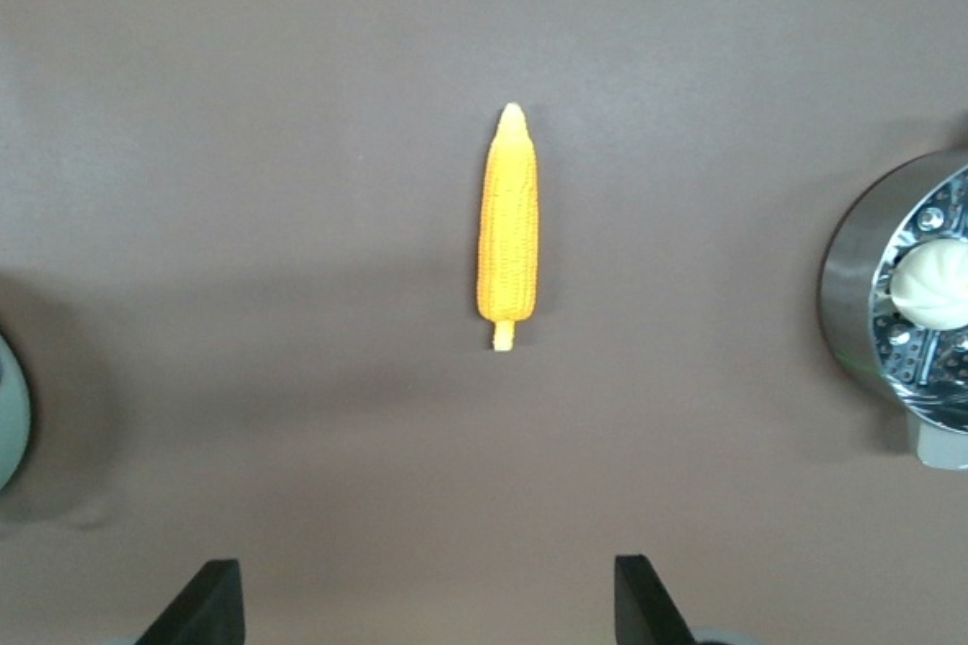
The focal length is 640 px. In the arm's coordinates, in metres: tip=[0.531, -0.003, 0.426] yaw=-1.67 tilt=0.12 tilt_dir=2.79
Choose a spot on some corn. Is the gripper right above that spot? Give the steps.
Corn: pixel (506, 282)
Where the gripper would land: (470, 290)
Offset right in the picture ≈ 0.032 m
Offset up in the picture ≈ 0.014 m
Picture right, in the arm's axes = (cos(yaw), sin(yaw)) = (cos(-1.67), sin(-1.67)) = (-0.099, -0.995)
Picture up, in the arm's axes = (-sin(yaw), cos(yaw)) = (0.995, -0.099)
Move = offset right * picture right + offset up * picture up = 0.032 * (-0.099, -0.995) + 0.014 * (0.995, -0.099) = (0.011, -0.033) m
Target = tip + move = (0.531, -0.003) + (0.011, -0.033) = (0.542, -0.036) m
Length of the move = sqrt(0.011^2 + (-0.033)^2) = 0.035 m
Lined up (within 0.02 m)? 0.035 >= 0.02, so no
